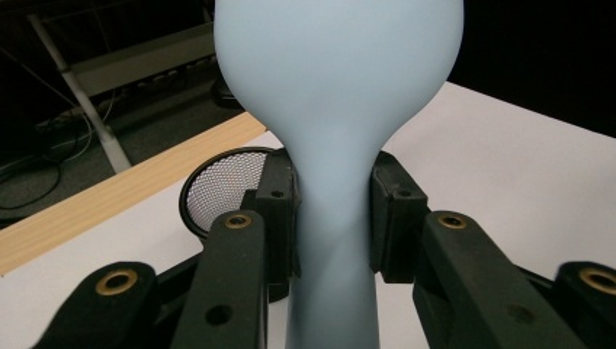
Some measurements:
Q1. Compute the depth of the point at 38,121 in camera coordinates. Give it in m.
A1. approximately 1.6 meters

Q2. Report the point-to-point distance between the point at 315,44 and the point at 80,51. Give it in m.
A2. approximately 1.9 meters

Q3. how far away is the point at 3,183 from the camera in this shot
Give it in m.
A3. approximately 1.4 meters

